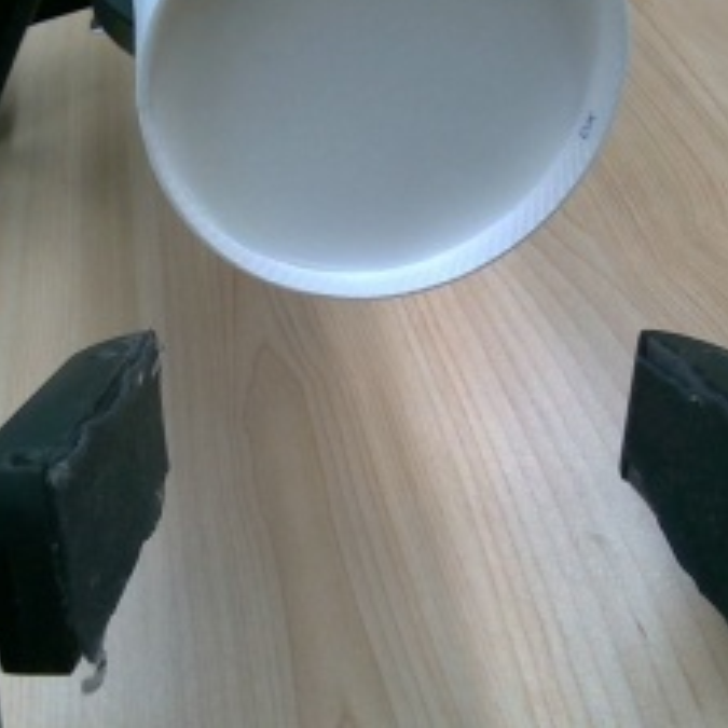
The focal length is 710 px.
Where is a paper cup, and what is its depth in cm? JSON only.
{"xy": [380, 88], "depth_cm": 8.7}
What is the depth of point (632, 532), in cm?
19.7
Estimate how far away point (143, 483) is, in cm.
8.8
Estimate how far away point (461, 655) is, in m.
0.186
